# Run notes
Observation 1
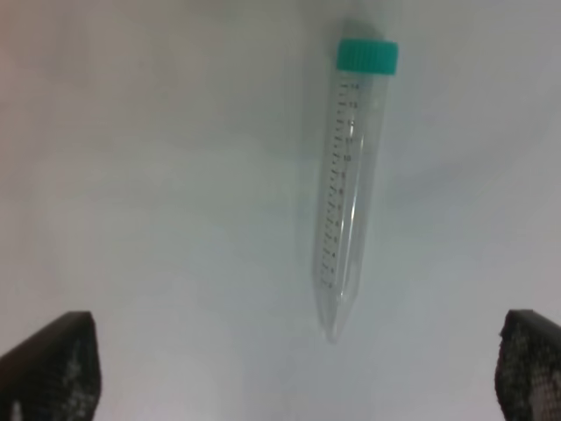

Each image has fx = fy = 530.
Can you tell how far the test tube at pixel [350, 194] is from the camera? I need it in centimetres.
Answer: 21.6 cm.
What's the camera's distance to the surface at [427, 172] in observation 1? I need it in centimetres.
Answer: 21.7 cm.
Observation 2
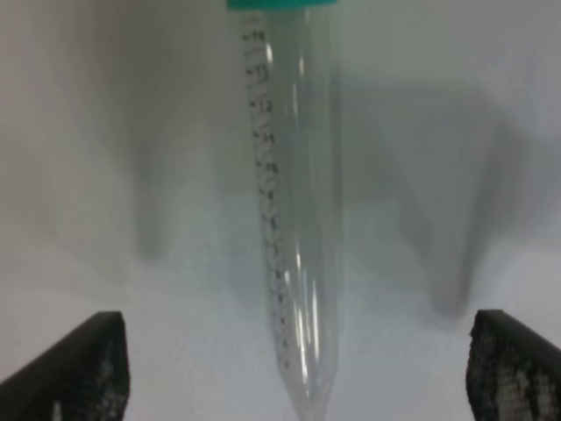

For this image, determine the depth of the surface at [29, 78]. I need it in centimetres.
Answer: 11.9 cm.
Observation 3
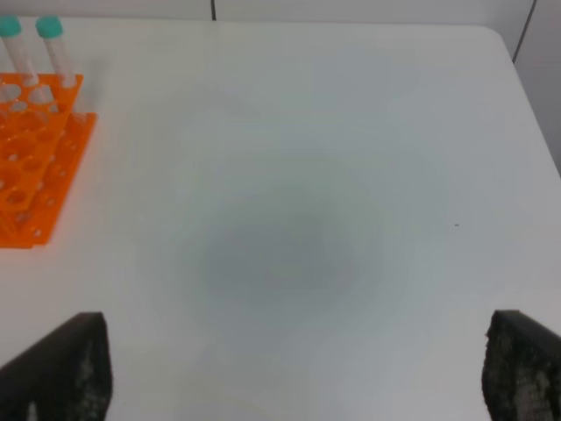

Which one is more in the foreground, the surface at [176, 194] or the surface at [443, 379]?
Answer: The surface at [443, 379].
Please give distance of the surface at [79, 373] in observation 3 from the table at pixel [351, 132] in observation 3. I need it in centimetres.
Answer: 44.4 cm.
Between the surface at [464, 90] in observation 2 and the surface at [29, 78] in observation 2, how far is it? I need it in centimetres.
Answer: 9.5 cm.
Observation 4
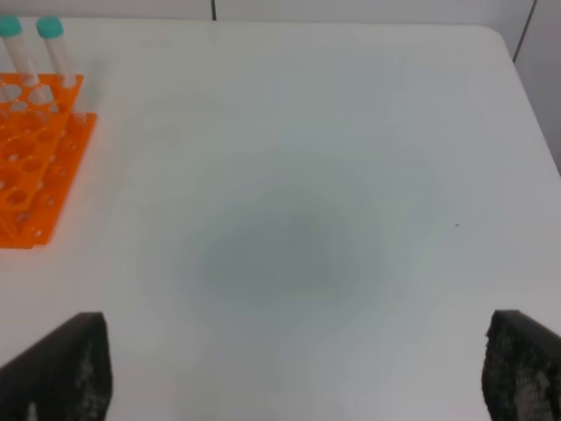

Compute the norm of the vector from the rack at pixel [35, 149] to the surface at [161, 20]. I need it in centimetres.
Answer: 28.6 cm.
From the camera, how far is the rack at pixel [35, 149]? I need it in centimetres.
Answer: 44.0 cm.
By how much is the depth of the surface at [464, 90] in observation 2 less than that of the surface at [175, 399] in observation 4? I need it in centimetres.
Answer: 22.4 cm.
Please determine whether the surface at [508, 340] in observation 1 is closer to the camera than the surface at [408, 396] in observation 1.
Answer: Yes.
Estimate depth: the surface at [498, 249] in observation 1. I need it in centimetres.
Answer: 22.7 cm.
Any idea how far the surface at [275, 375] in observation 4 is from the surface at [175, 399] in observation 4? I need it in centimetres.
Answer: 6.4 cm.
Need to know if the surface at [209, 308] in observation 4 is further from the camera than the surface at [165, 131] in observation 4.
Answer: No.
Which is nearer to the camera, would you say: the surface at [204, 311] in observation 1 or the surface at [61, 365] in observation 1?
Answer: The surface at [61, 365] in observation 1.
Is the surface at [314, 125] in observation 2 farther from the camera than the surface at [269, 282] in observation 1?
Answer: No.
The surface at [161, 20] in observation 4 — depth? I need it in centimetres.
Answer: 65.4 cm.
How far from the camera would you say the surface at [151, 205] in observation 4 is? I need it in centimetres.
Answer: 45.2 cm.
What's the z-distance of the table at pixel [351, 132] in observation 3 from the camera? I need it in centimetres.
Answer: 52.1 cm.
